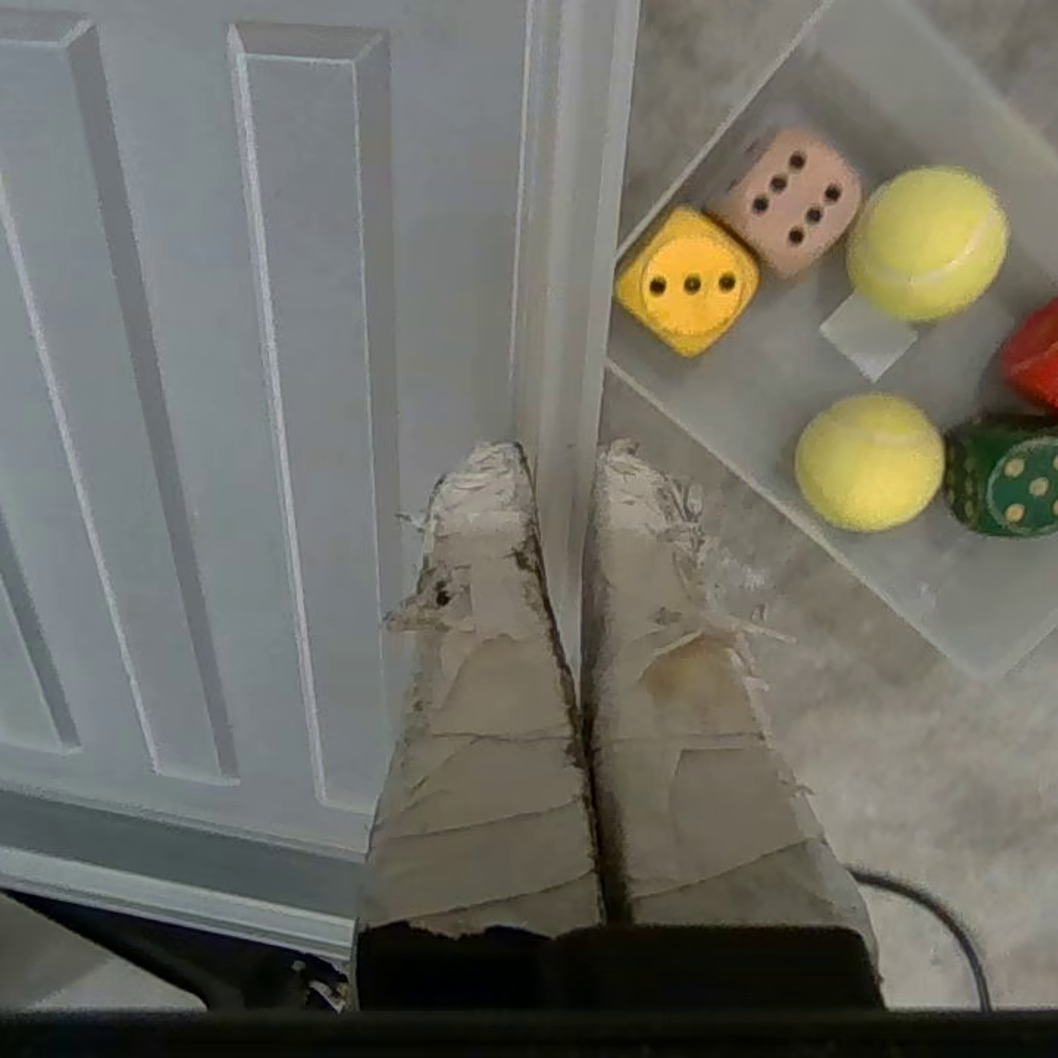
(1) If the frame were rotated by one half-turn, where would the balls seen at (926, 243) sit relative to the dice seen at (689, 281), right or left?
Solution: left
(2) Using clock directions with 12 straight ahead, is the dice seen at (689, 281) nearer 3 o'clock or 9 o'clock for someone in front of the camera facing it?
Solution: 9 o'clock
